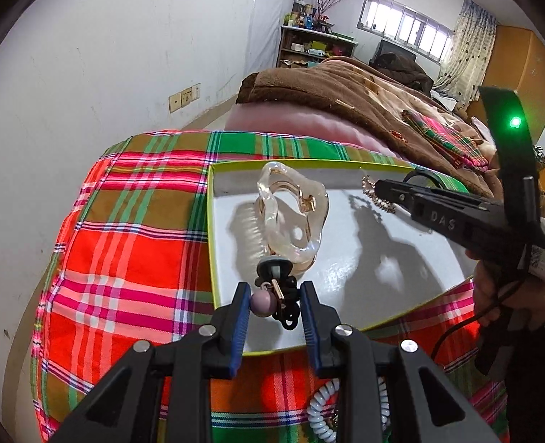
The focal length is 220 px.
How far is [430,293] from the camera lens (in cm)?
16.2

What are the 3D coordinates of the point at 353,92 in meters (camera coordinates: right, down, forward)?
(0.203, -0.329, 0.464)

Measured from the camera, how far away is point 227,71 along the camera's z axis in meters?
1.193

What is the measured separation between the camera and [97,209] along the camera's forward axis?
6.60 inches

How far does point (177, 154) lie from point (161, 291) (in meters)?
0.162

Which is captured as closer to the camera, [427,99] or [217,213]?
[217,213]

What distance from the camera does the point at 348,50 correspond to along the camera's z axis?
1.547m

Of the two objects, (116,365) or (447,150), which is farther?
(447,150)

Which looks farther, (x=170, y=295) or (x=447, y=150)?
(x=447, y=150)

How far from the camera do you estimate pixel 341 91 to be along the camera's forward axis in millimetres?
434

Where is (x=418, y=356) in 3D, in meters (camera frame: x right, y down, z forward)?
(0.052, 0.047, 0.054)

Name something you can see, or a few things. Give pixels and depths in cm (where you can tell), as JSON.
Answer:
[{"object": "white tray", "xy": [349, 271], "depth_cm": 16.7}, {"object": "plaid cloth", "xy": [133, 242], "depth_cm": 15.3}, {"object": "white spiral hair tie", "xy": [324, 415]}, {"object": "mauve bead", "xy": [261, 304], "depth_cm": 10.7}, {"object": "white wall", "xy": [97, 73]}]

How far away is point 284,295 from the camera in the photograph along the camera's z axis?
0.367ft

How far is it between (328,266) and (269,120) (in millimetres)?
339

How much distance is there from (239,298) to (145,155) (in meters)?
0.218

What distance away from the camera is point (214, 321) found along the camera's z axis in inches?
3.36

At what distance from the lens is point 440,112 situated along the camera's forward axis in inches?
44.24

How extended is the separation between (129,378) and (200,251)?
11.8cm
